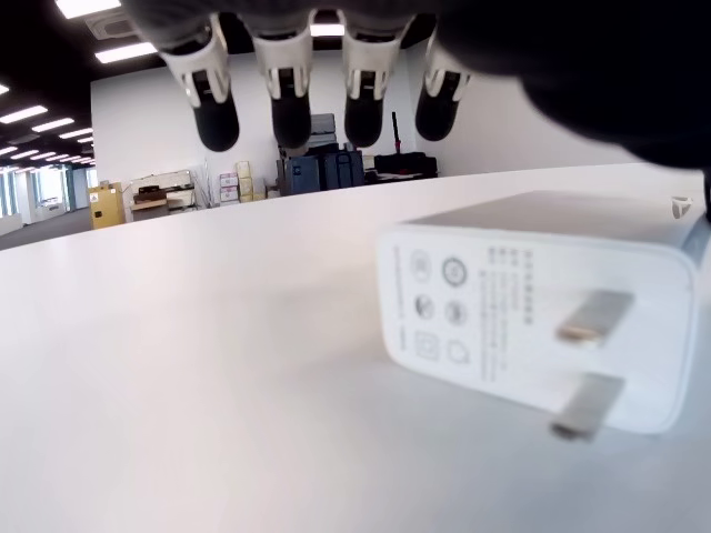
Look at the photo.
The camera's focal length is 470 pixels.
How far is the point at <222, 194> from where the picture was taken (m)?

6.357 m

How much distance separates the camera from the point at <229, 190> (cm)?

635.8 cm

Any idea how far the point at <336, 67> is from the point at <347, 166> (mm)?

2538 mm

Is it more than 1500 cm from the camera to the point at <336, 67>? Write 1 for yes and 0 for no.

0

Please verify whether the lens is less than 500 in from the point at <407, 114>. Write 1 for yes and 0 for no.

1

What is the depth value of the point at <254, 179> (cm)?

640.5 cm

